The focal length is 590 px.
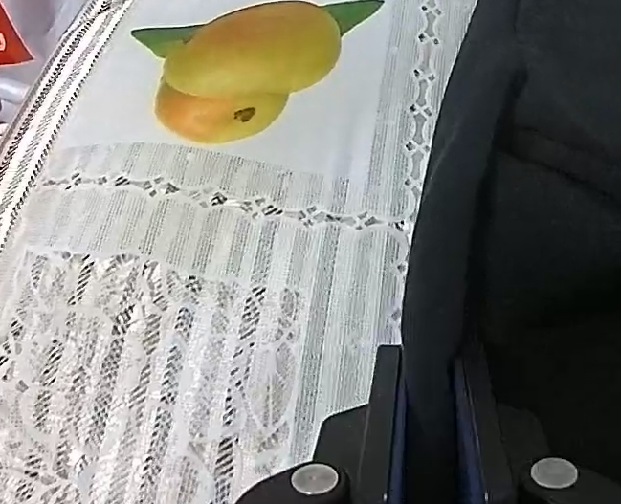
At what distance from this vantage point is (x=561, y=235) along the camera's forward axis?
0.371 feet

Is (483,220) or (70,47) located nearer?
(483,220)

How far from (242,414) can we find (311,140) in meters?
0.077

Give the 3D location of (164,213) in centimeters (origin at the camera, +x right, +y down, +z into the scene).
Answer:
(-3.9, -1.0, 15.2)

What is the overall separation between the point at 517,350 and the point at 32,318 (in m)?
0.117

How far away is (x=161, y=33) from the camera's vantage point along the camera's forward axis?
191 millimetres

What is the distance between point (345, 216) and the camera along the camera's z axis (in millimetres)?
149

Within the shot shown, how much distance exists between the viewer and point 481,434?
0.265 feet

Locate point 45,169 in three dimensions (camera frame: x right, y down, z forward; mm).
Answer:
(-82, -23, 165)

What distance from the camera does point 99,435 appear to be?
12.4 centimetres

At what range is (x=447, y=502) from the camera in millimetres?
94

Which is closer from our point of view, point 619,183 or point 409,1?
point 619,183

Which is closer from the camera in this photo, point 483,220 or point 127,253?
point 483,220

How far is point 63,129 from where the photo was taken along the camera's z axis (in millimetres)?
173

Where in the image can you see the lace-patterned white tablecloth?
(203, 275)

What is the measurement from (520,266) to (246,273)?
6.5 cm

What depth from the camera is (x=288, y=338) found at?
0.438ft

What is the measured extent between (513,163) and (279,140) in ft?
0.222
